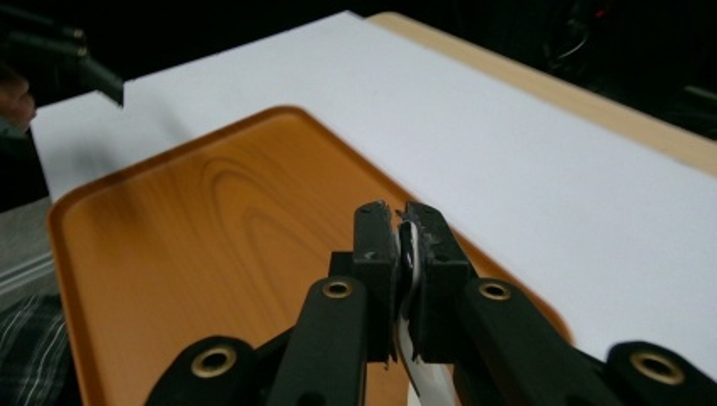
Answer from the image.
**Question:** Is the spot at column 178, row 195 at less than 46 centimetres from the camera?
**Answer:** Yes

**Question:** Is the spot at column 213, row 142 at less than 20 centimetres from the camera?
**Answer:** No

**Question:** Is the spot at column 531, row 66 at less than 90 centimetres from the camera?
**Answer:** No

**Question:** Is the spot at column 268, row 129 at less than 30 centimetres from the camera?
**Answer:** No

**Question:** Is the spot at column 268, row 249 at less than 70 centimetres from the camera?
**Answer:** Yes

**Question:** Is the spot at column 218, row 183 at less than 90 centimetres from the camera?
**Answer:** Yes

